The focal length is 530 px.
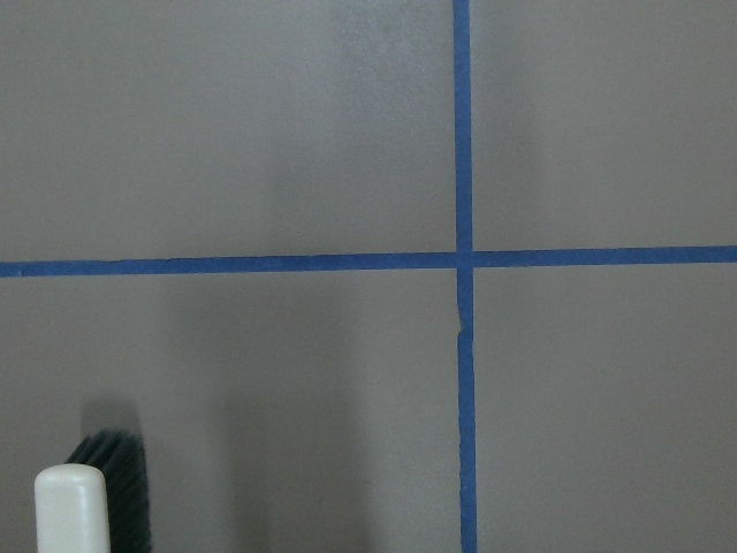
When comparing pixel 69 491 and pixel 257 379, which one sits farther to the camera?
pixel 257 379

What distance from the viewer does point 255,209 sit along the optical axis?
33.7cm

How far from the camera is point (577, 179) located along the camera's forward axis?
0.325 metres

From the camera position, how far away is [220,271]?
339 millimetres

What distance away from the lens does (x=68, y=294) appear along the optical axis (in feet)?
1.131

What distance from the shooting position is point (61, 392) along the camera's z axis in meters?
0.346

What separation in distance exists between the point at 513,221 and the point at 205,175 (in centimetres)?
19.5

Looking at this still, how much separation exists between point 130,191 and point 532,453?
302 mm

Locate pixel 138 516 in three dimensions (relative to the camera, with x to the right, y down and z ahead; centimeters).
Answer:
(-14.9, 15.6, 34.2)

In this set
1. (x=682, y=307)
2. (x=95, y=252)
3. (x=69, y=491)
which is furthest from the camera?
(x=95, y=252)

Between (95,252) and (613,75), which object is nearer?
(613,75)

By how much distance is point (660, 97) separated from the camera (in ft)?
1.054

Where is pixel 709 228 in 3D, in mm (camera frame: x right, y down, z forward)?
(205, -28, 321)

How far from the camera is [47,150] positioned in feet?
1.129

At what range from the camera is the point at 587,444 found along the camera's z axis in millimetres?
327

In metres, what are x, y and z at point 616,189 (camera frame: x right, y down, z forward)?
(0.150, -0.052, 0.324)

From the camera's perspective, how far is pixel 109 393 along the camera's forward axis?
0.344 m

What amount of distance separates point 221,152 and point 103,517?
0.731ft

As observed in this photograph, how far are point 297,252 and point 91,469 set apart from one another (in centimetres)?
16.8

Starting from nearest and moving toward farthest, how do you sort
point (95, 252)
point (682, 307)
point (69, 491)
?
point (69, 491)
point (682, 307)
point (95, 252)

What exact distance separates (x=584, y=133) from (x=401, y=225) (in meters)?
0.124

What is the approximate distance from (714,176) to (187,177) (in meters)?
0.325
